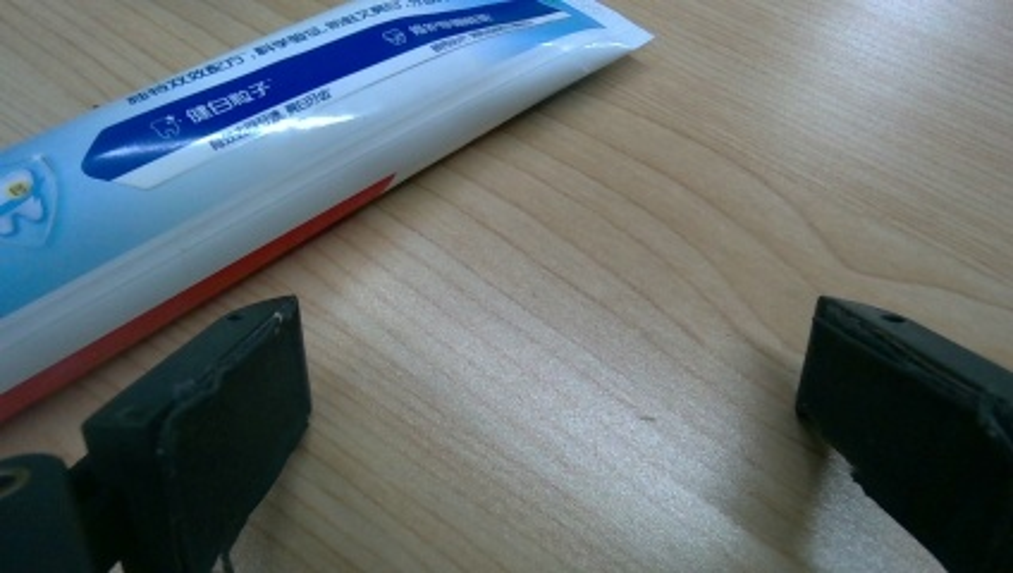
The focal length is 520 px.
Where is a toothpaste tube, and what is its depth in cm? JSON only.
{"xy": [170, 189], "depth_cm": 8.8}
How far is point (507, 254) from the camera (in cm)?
11.3
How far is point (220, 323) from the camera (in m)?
0.075
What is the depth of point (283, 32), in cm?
10.8
